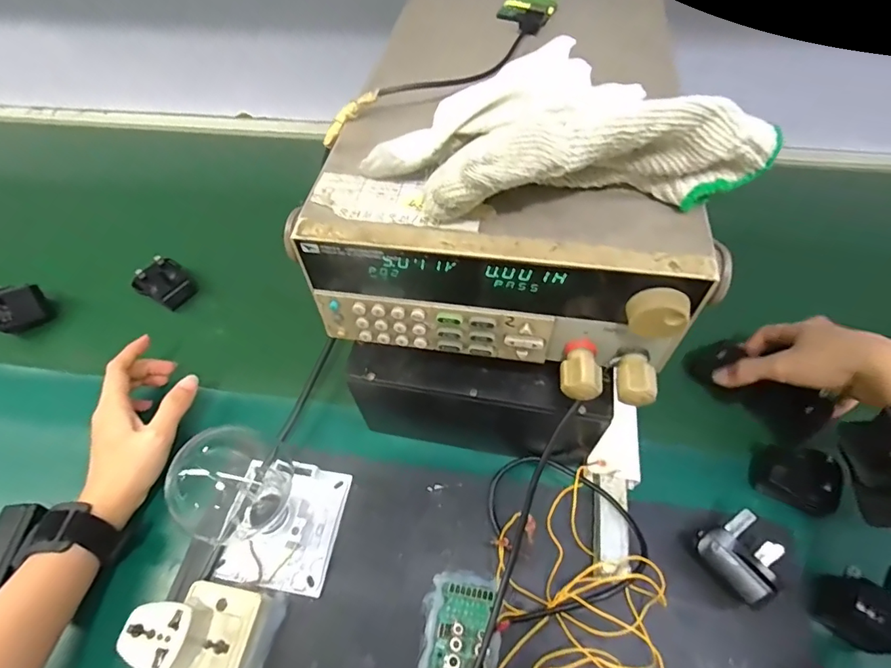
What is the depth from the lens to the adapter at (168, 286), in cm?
49.7
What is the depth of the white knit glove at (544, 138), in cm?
23.7
